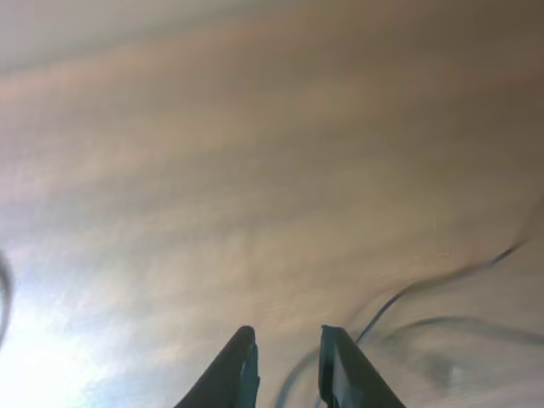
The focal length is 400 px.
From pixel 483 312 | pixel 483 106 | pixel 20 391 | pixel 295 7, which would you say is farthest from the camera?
pixel 295 7

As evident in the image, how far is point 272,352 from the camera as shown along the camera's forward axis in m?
0.324

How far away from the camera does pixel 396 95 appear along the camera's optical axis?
409mm

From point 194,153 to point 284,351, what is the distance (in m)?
0.214

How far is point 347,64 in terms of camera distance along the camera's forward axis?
433 millimetres

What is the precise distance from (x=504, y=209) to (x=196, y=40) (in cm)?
38.6

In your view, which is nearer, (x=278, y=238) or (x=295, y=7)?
(x=278, y=238)

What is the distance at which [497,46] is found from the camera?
0.417 m

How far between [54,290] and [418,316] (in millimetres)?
326

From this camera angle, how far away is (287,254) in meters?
0.356

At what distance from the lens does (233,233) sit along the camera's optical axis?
37.1 centimetres

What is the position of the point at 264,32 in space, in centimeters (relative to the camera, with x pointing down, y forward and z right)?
(-20.5, 46.8, -0.9)

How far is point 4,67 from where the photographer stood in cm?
49.9

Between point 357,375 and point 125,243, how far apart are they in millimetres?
350

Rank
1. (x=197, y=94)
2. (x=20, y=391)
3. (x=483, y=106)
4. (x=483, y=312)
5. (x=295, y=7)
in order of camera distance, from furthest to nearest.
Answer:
(x=295, y=7)
(x=197, y=94)
(x=483, y=106)
(x=20, y=391)
(x=483, y=312)

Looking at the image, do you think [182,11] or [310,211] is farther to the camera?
[182,11]

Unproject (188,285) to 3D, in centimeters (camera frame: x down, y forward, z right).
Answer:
(7.3, 35.7, -7.4)

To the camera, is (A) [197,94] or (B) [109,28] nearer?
(A) [197,94]

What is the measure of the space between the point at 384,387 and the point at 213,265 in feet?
1.006

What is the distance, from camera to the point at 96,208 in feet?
1.318

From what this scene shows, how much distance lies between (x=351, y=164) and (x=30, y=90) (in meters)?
0.387

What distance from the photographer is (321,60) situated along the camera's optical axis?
1.444 feet

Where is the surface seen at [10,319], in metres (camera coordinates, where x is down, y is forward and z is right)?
(0.105, 0.367, -0.236)
